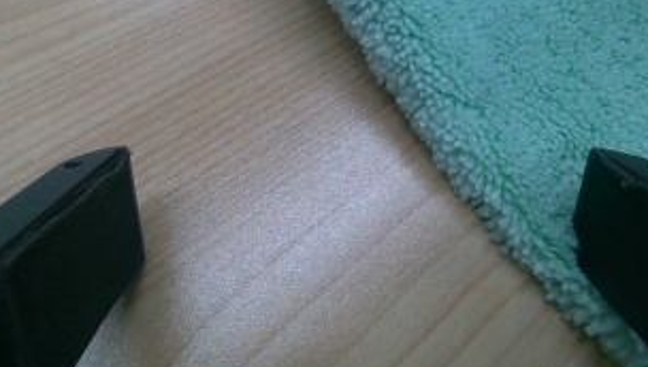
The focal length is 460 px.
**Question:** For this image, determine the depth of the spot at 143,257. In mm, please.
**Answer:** approximately 95mm

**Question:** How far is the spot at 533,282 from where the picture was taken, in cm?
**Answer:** approximately 9.1cm

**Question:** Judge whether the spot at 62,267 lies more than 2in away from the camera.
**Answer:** yes

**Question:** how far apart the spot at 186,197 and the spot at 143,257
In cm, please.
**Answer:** approximately 1.5cm

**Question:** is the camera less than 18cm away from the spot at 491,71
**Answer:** yes

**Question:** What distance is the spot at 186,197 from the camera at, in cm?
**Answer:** approximately 10.1cm

